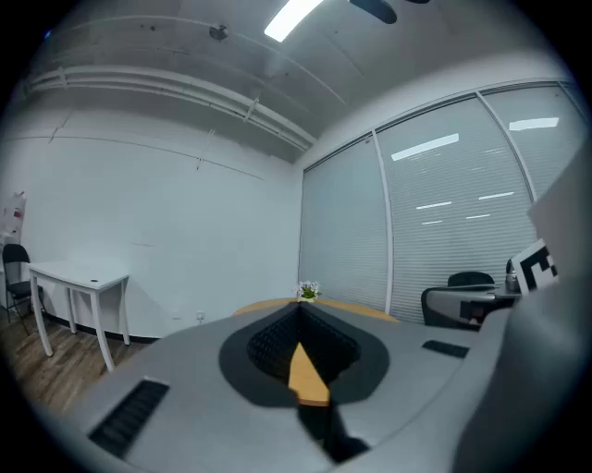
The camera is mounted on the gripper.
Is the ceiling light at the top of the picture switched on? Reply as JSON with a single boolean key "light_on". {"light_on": true}
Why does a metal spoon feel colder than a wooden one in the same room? Metal conducts heat away from your hand faster than wood does.
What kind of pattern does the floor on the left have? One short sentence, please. The floor has a brown wood-plank pattern.
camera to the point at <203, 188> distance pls 133.0 centimeters
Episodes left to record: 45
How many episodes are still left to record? 45 episodes
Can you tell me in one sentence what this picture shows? It is a wide fisheye view of a white-walled room with a small white table, a dark chair and large window panels, with grey and black gripper parts filling the foreground.
